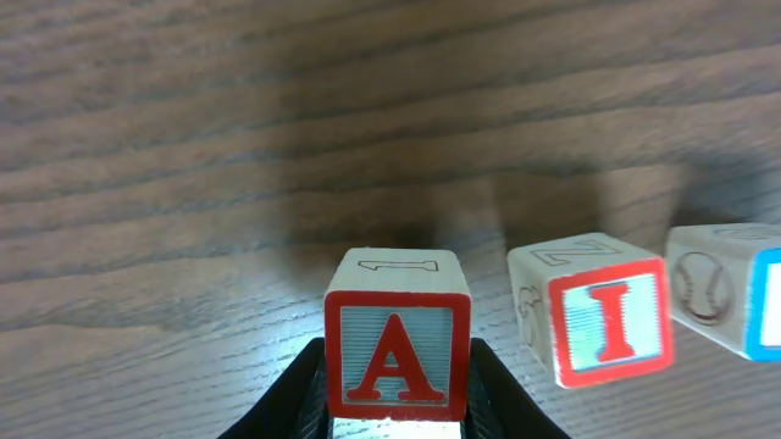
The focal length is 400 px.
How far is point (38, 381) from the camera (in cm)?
12.6
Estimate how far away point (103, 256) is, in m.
0.121
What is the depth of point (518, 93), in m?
0.116
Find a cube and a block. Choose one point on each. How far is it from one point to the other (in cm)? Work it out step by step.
Cube: at (723, 255), depth ≈ 10.3 cm
Block: at (397, 294), depth ≈ 7.9 cm
Offset across the image ≈ 8.6 cm
Depth offset = 10.3 - 7.9 = 2.4 cm
Total distance = √(offset across the image² + depth offset²) = √(8.6² + 2.4²) = 8.9 cm
